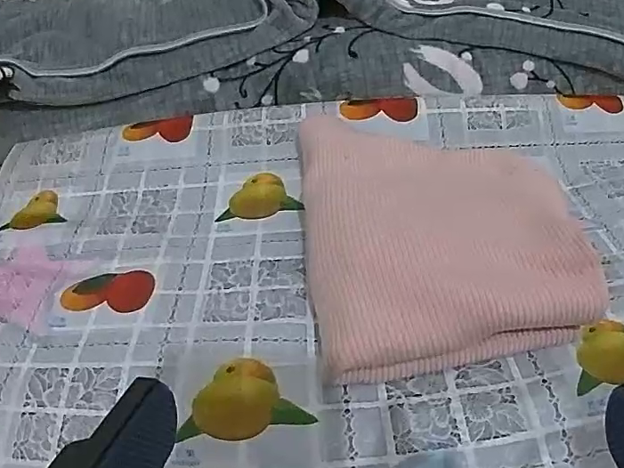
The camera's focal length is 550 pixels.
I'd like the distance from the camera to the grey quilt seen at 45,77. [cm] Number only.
54.4
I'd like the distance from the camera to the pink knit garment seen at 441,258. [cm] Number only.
35.6
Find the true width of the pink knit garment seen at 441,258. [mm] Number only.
196
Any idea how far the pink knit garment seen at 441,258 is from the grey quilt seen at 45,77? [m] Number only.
0.525
